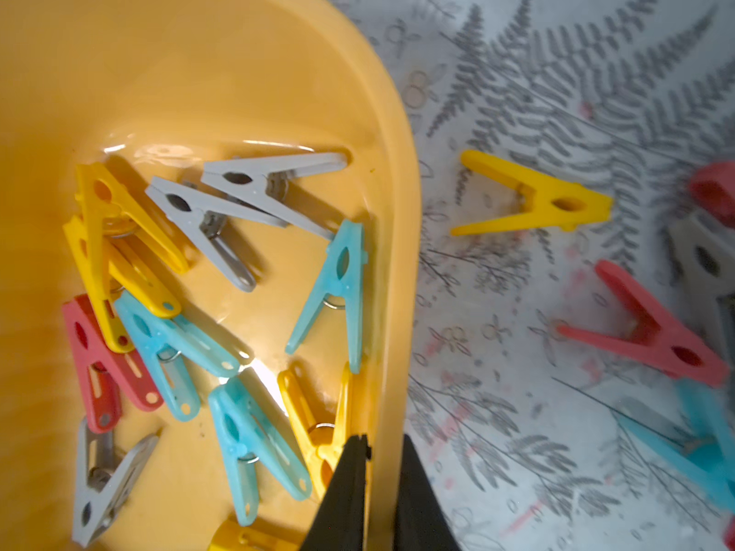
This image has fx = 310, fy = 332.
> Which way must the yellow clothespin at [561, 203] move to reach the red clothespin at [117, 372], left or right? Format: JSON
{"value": "left"}
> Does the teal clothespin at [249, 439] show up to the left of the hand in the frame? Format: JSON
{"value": true}
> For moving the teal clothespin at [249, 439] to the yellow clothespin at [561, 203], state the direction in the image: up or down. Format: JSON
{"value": "up"}
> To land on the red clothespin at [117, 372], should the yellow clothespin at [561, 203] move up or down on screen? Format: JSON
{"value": "down"}
